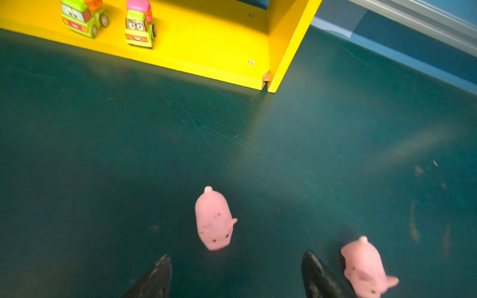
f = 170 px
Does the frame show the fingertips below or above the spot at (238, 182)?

below

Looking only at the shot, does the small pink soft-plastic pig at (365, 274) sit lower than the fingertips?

yes

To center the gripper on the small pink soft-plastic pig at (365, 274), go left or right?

right

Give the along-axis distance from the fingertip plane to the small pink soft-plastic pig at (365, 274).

2.6cm

